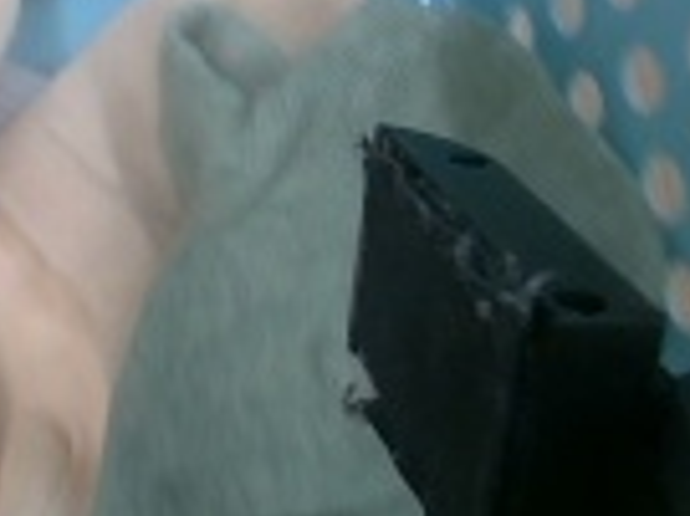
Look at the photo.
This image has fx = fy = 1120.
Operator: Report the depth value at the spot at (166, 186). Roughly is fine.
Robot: Depth: 0.18 m.
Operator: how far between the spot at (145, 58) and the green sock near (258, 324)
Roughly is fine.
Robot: About 0.05 m.
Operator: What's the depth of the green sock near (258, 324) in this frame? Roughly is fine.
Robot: The depth is 0.16 m.
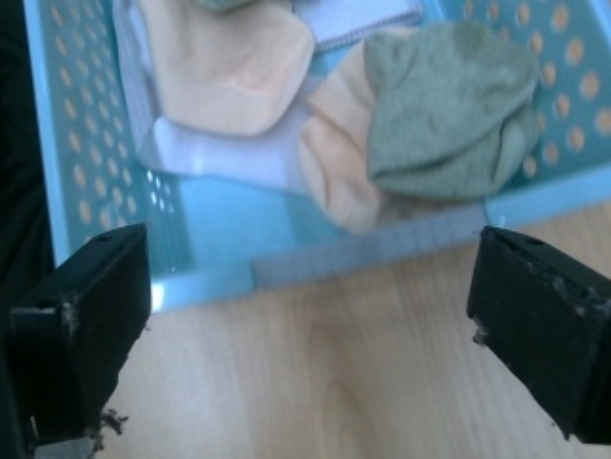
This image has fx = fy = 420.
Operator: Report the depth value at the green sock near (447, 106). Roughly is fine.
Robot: Depth: 0.19 m.
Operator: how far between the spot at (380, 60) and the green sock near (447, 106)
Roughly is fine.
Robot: About 0.04 m.
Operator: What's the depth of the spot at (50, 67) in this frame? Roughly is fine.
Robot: The depth is 0.15 m.
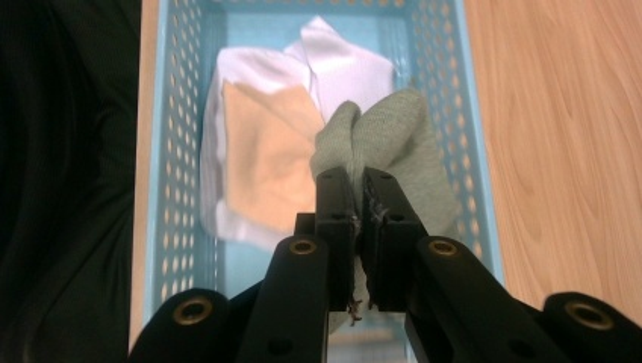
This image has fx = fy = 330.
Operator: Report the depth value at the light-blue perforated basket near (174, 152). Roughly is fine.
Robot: Depth: 0.22 m.
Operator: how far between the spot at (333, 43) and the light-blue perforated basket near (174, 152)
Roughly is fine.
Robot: About 0.17 m.
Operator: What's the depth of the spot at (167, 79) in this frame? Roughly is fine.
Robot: The depth is 0.21 m.
